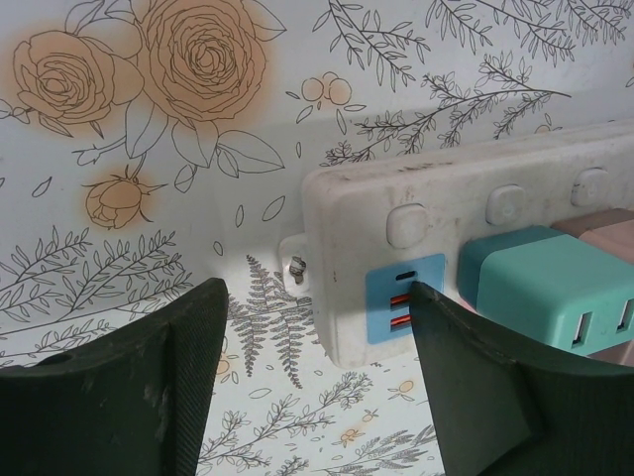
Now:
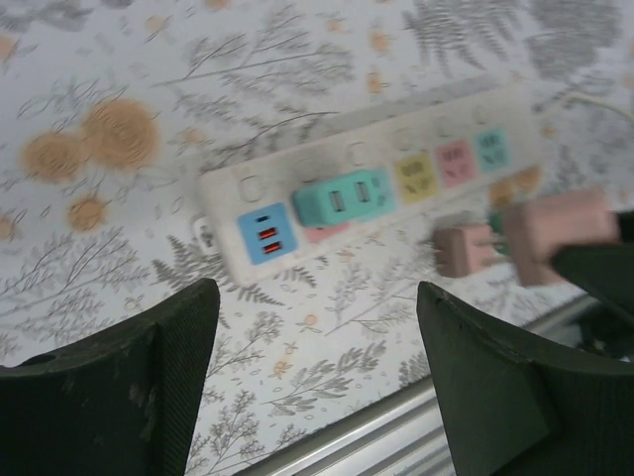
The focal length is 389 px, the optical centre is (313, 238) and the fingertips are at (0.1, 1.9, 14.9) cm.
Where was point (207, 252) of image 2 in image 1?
[295, 291]
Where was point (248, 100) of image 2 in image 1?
[441, 41]
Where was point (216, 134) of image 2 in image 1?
[372, 95]
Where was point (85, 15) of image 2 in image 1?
out of view
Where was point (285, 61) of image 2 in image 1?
out of view
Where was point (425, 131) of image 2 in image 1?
out of view
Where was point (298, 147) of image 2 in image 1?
[505, 161]
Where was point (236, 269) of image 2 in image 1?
[342, 347]
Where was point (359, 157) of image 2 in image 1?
[586, 192]
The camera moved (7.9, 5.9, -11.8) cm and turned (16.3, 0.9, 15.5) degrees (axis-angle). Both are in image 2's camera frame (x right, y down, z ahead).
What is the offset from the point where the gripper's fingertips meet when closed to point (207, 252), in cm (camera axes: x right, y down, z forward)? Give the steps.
Match in image 1: (295, 291)
Lens distortion: small
Corrected for the turn = (295, 291) rotated by (-16.3, -0.9, -15.5) degrees = (319, 414)
Shift in y = 414 - 252 = 162 px
Pixels from centre = 414 - 238 = 176 px
Depth = (focal length * move down - pixels from centre * move ahead) / shift = (389 * 5.9 - 176 * (-11.8)) / 162 = (2295.1 - (-2076.8)) / 162 = 4371.9 / 162 = 27.0 cm
Right of the camera = (x - centre x) * depth / focal length = (207 - 313) * 27.0 / 389 = -7.4 cm
Down from the camera = (y - centre y) * depth / focal length = (252 - 238) * 27.0 / 389 = 1.0 cm
From the fingertips = (right, down, depth) - fingertips = (-7.4, 1.0, 27.0) - (0.1, 1.9, 14.9) = (-7.5, -0.9, 12.1) cm
Between the fingers? no
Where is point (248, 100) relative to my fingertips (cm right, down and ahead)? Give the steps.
Match in image 1: (441, 41)
Lens distortion: small
Corrected for the turn = (441, 41) rotated by (-16.3, -0.9, -15.5) degrees = (384, 142)
Shift in x = 384 - 248 = 136 px
Pixels from centre = 384 - 313 = 71 px
Depth = (focal length * move right - pixels from centre * move ahead) / shift = (389 * 7.9 - 71 * (-11.8)) / 136 = (3073.1 - (-837.8)) / 136 = 3910.9 / 136 = 28.8 cm
Right of the camera = (x - centre x) * depth / focal length = (248 - 313) * 28.8 / 389 = -4.8 cm
Down from the camera = (y - centre y) * depth / focal length = (100 - 238) * 28.8 / 389 = -10.2 cm
From the fingertips = (right, down, depth) - fingertips = (-4.8, -10.2, 28.8) - (0.1, 1.9, 14.9) = (-4.9, -12.1, 13.9) cm
Between the fingers? no
